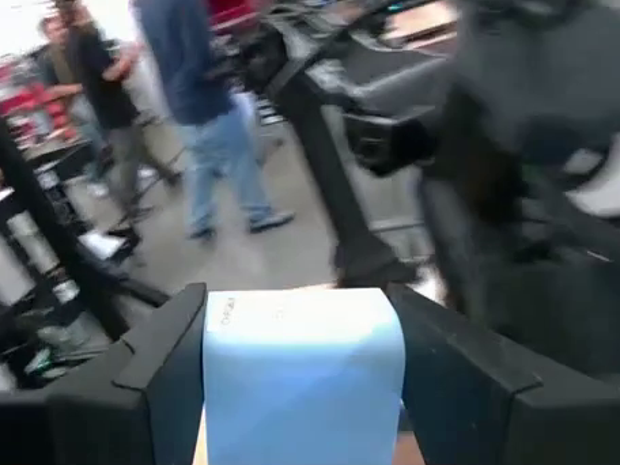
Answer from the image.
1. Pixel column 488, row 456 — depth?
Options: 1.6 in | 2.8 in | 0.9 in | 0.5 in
2.8 in
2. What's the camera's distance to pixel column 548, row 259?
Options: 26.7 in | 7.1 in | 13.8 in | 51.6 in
7.1 in
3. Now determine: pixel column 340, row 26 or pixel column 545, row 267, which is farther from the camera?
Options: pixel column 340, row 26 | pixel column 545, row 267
pixel column 340, row 26
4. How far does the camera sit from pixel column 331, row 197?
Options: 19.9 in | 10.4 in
19.9 in
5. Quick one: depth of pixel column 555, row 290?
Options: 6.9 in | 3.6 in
6.9 in
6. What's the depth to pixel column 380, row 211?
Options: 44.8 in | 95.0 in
95.0 in
